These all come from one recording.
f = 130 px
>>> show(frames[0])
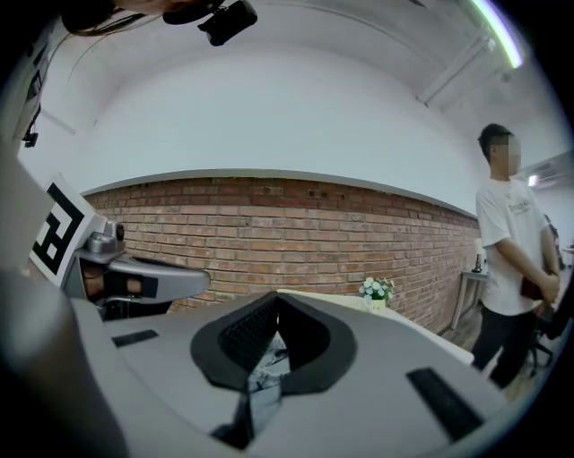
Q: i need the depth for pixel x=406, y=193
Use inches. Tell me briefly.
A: Around 26.7in.
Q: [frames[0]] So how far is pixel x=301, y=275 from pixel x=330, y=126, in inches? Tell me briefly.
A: Roughly 32.1in.
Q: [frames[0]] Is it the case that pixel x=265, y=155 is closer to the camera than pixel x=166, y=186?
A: yes
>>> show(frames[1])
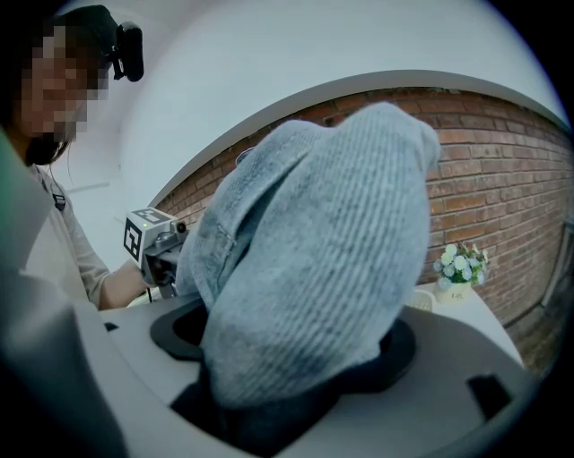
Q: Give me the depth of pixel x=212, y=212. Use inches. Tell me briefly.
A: The camera is 3.8in from pixel x=212, y=212.
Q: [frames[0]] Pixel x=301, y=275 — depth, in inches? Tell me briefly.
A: That's 26.6in.
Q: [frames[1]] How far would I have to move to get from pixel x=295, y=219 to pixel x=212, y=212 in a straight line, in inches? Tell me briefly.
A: Close to 2.5in.
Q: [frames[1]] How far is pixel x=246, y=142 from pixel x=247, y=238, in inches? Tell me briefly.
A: Around 22.1in, point to point.
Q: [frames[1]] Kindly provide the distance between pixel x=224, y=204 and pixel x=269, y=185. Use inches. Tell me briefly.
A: Approximately 1.4in.
